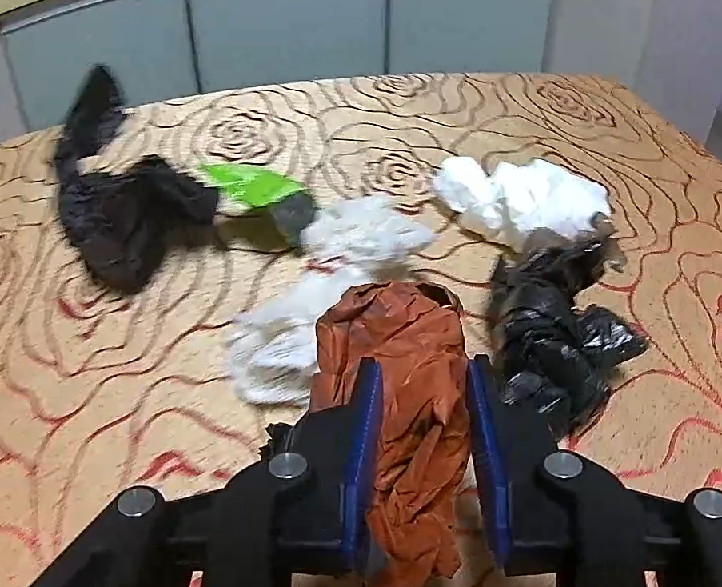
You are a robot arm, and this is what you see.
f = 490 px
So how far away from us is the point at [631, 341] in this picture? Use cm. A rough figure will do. Roughly 16 cm from the viewpoint.
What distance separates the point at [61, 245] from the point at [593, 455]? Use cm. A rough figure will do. Around 28 cm.
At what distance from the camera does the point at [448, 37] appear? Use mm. The depth is 871 mm.
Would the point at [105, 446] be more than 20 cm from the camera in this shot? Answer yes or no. no
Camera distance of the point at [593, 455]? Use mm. Somewhere near 154 mm.
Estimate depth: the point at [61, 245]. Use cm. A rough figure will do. It's about 24 cm away.
